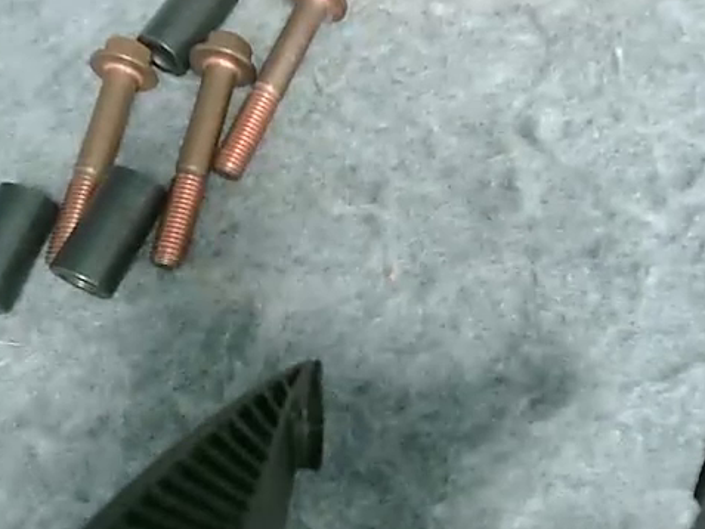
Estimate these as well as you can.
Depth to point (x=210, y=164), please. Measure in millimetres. 197mm
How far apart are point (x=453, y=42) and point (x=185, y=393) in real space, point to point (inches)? 5.2in
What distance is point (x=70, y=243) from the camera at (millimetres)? 182mm
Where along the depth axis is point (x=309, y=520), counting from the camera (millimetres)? 157mm
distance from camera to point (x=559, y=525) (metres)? 0.149m
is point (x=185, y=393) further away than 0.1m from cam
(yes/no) Yes
